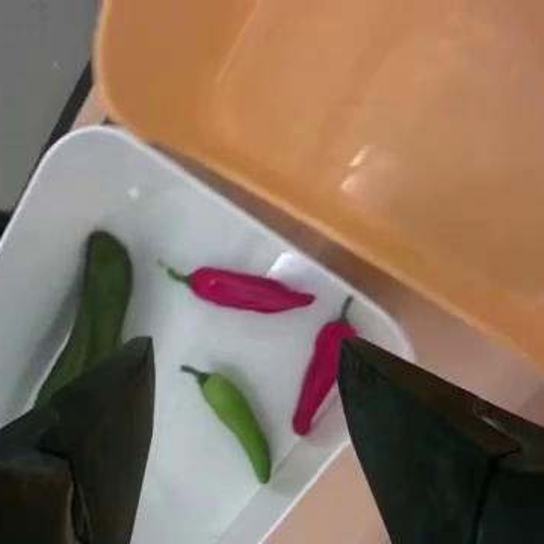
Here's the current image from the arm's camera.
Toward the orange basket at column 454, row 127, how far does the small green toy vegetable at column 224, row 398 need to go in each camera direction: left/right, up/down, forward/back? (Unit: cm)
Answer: right by 9.1, up by 11.4, back by 2.5
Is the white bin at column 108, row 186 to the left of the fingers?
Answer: yes
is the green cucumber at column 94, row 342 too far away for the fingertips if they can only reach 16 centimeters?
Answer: no
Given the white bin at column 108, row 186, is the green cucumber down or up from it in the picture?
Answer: down
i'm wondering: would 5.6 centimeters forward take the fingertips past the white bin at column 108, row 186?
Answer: no
